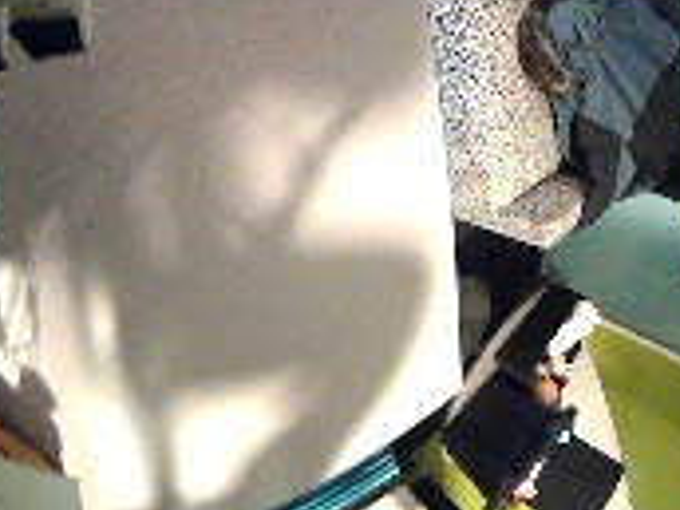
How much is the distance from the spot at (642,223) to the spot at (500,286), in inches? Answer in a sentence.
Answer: I get 36.9 inches.
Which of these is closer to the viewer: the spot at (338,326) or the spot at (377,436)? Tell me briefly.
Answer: Going with the spot at (338,326).
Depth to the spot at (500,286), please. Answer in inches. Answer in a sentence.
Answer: The depth is 61.1 inches.
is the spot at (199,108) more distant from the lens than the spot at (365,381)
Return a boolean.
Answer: false
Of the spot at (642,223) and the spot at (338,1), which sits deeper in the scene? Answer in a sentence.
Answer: The spot at (642,223) is farther.
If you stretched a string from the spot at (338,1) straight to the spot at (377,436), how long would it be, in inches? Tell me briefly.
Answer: Best guess: 13.1 inches.
